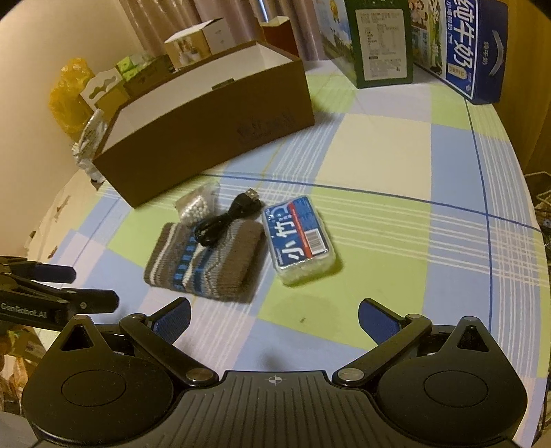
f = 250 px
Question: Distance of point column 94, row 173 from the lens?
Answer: approximately 99.5 centimeters

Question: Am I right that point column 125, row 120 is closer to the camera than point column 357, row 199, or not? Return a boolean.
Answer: false

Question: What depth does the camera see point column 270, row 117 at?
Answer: approximately 34.8 centimeters

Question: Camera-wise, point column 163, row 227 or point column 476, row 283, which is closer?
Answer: point column 476, row 283

